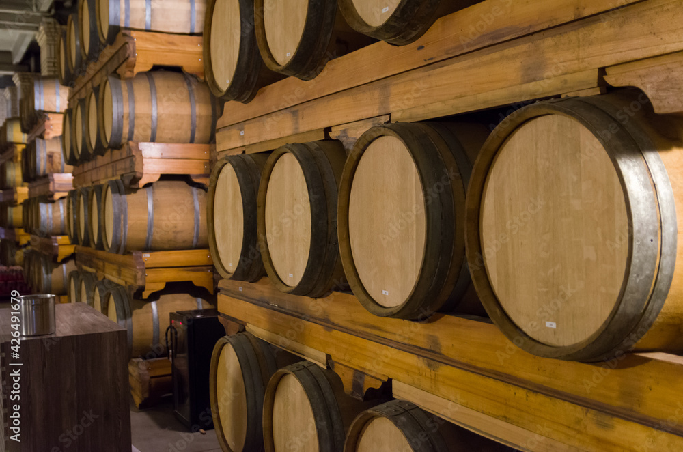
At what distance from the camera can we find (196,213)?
5.90 meters

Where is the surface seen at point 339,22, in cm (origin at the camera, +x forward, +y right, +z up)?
(290, -1, 93)

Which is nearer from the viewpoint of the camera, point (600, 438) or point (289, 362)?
point (600, 438)

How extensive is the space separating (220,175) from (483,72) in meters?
2.19

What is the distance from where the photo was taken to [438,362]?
7.52 ft

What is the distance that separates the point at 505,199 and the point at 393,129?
1.78ft

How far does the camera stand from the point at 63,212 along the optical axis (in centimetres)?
1041

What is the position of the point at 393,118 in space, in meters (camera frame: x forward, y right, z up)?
(2.50, 0.20, 0.42)

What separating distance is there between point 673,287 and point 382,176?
114 cm

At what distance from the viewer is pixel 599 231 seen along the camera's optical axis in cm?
157

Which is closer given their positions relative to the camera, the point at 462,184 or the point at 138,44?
the point at 462,184

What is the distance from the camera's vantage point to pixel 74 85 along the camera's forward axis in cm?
802

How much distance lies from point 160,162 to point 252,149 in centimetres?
220

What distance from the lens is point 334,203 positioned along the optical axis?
2861 millimetres

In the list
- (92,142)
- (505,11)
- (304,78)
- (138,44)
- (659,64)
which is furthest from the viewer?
(92,142)

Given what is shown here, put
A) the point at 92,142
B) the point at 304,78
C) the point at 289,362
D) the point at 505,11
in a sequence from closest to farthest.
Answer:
the point at 505,11 < the point at 304,78 < the point at 289,362 < the point at 92,142

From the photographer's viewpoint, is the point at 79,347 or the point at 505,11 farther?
the point at 79,347

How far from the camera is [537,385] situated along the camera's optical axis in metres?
1.87

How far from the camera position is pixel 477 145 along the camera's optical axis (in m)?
2.29

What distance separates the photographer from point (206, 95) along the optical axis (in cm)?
584

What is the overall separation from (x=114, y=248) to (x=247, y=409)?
9.17 ft

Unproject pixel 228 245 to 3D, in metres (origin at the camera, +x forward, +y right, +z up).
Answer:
(3.80, -0.68, -0.12)

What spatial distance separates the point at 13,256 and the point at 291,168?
15503mm
